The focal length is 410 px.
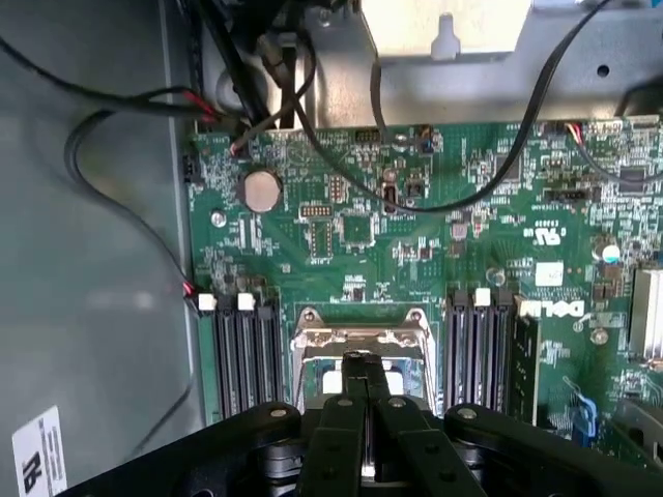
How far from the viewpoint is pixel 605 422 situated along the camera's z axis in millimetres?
192

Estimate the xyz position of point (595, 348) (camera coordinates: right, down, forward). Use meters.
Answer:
(0.136, 0.049, 0.208)

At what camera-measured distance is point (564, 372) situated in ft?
0.694

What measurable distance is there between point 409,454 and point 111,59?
0.554 ft

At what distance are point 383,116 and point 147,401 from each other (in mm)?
177

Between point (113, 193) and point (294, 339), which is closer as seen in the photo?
point (113, 193)

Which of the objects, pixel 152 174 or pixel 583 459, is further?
pixel 152 174

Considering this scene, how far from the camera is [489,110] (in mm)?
208

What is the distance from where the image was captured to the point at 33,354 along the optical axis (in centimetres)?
11.8

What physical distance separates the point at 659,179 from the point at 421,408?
0.561ft

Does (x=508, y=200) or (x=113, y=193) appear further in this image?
(x=508, y=200)

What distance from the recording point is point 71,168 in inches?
5.12

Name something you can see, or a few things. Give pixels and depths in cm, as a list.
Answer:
- green motherboard [413, 237]: 20.8 cm
- metal-framed socket [312, 338]: 21.5 cm

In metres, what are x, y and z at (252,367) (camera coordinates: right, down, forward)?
(-0.043, 0.062, 0.223)

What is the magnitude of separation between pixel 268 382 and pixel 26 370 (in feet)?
0.420

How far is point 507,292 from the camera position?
190mm

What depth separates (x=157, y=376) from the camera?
18.7cm

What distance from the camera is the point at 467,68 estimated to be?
0.679 feet
